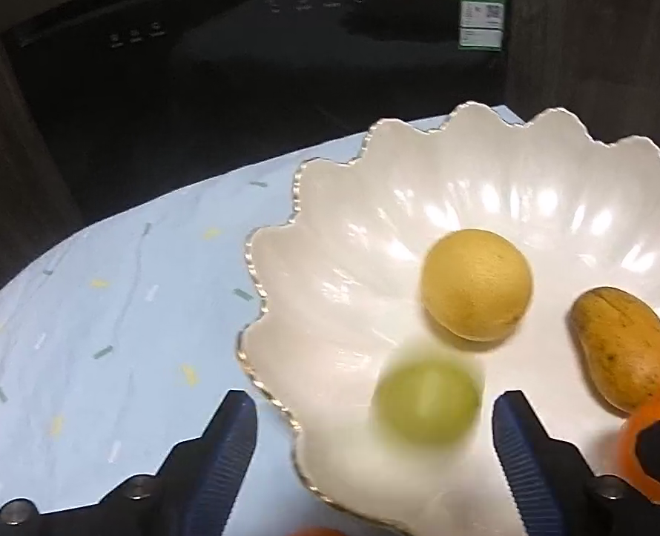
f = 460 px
What is the depth value of the surface at (233, 464)?
Options: 5.2 cm | 2.7 cm | 9.9 cm
9.9 cm
Give me the range from the camera to the surface at (17, 184).
Options: 26.7 cm | 13.5 cm | 52.7 cm
52.7 cm
The surface at (509, 286) further away than the surface at (229, 325)?
Options: Yes | No
No
I need to know which is nearer the camera, the surface at (583, 50) or the surface at (564, 419).
Options: the surface at (583, 50) | the surface at (564, 419)
the surface at (564, 419)
What's the depth to the surface at (467, 498)?
Options: 17.1 cm | 34.7 cm | 24.4 cm
17.1 cm
Checking: how far is the surface at (233, 464) from the surface at (509, 286)?
Options: 57.3 cm | 15.2 cm | 29.5 cm | 7.8 cm
15.2 cm
Compute the norm of the vector from the surface at (229, 325) to the surface at (583, 50).
Options: 24.0 cm | 43.4 cm
43.4 cm
need distance the surface at (17, 184) to the surface at (467, 498)
Options: 65.2 cm | 37.7 cm | 21.8 cm | 12.6 cm
65.2 cm
